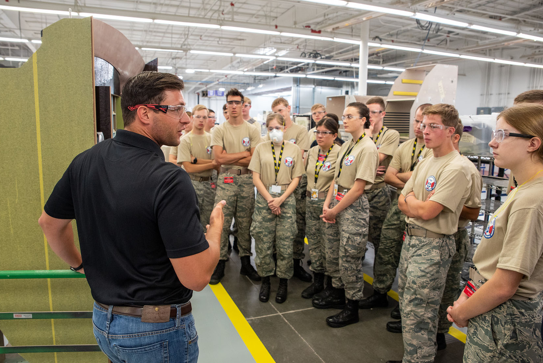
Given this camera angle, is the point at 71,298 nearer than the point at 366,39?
Yes

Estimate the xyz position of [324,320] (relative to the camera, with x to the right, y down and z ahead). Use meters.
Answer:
(0.49, 1.27, 3.16)

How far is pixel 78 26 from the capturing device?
1813 mm

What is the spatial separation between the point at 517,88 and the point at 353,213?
16.5 meters

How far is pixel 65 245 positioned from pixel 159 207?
2.40ft

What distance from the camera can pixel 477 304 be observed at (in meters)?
1.54

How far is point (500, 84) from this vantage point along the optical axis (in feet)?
52.0

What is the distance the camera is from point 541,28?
11.7 meters

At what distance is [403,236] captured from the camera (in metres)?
3.15

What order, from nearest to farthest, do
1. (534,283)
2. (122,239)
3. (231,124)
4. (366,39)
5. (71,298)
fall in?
(122,239) → (534,283) → (71,298) → (231,124) → (366,39)

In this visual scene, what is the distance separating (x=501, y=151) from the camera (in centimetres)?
154

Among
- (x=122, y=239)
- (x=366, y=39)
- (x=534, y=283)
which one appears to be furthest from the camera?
(x=366, y=39)

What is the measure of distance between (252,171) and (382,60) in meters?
16.1

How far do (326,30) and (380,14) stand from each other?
2184mm

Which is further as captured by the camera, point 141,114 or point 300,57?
point 300,57

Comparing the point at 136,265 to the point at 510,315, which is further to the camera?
the point at 510,315

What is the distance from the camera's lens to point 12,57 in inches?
487

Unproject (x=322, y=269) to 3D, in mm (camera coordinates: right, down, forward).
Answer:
(541, 927, 3655)

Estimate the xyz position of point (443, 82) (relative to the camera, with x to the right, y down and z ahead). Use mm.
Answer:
(2387, -1370, 4733)

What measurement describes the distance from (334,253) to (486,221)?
6.47 feet

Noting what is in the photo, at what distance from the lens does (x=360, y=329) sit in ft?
9.92

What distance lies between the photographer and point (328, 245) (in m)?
3.33

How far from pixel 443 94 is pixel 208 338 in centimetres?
427
